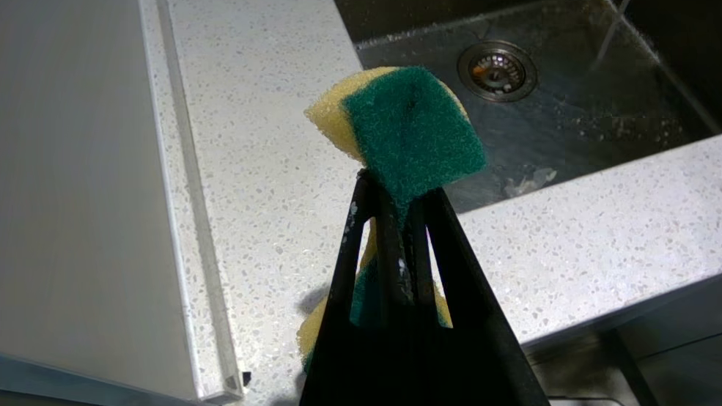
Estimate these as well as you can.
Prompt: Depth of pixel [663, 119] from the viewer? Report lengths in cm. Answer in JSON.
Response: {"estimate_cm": 67.2}

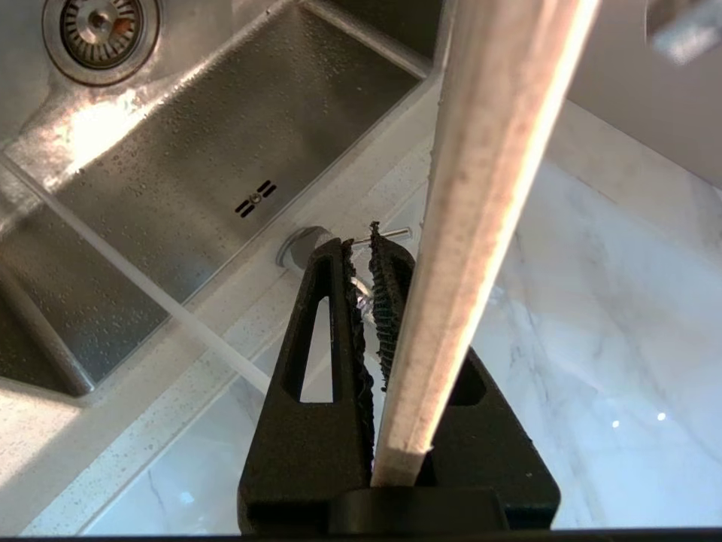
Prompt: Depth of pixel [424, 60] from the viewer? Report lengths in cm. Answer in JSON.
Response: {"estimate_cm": 56.4}

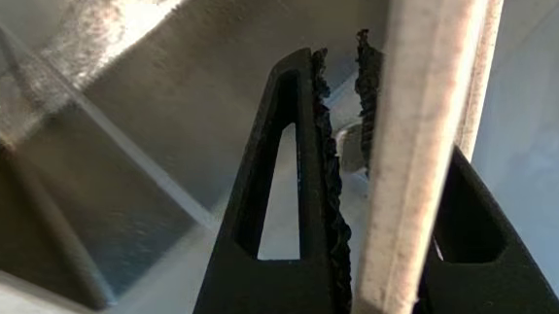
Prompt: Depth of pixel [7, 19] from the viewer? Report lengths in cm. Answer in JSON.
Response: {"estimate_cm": 52.8}

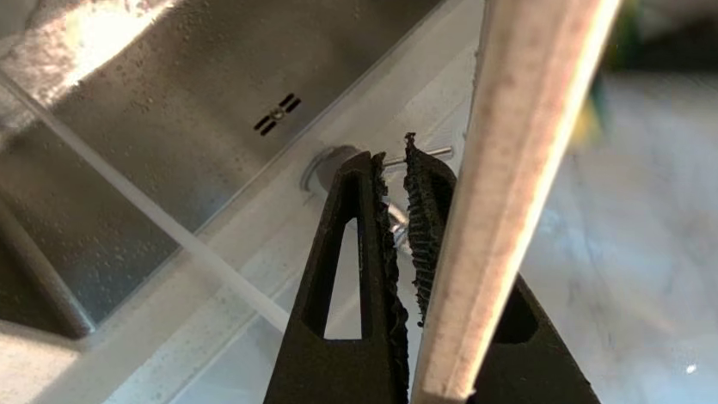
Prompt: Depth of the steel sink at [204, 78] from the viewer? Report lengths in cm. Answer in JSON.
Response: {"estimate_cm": 52.5}

